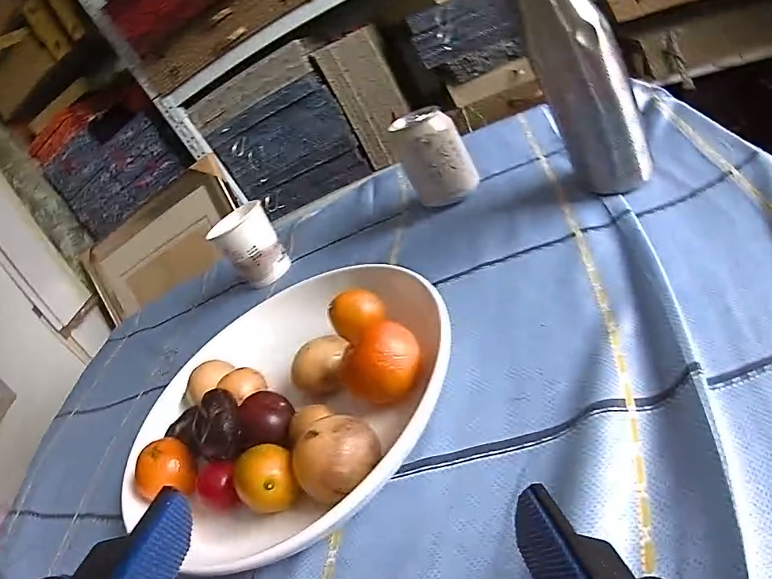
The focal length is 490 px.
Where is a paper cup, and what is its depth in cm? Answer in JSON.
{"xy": [243, 235], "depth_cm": 51.2}
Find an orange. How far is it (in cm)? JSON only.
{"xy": [381, 367], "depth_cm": 26.3}
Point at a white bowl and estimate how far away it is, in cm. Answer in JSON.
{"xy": [231, 542], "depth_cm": 26.4}
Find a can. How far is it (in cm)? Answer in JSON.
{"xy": [433, 156], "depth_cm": 42.2}
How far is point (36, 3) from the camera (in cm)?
102.9
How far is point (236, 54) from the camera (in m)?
1.111
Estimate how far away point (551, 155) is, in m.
0.430
